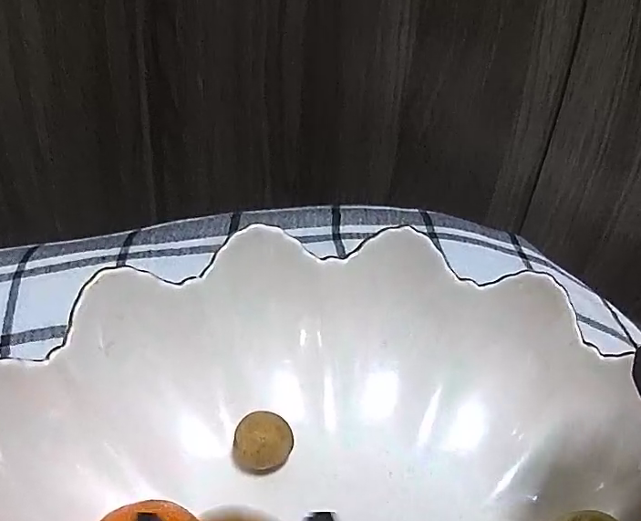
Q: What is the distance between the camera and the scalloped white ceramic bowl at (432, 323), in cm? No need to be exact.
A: approximately 23 centimetres
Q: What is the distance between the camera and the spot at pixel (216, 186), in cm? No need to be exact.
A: approximately 57 centimetres
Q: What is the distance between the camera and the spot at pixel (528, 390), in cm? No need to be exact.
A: approximately 22 centimetres
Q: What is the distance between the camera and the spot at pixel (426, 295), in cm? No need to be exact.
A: approximately 23 centimetres
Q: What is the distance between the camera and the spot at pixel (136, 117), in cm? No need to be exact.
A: approximately 55 centimetres
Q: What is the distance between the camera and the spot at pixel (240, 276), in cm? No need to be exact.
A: approximately 22 centimetres
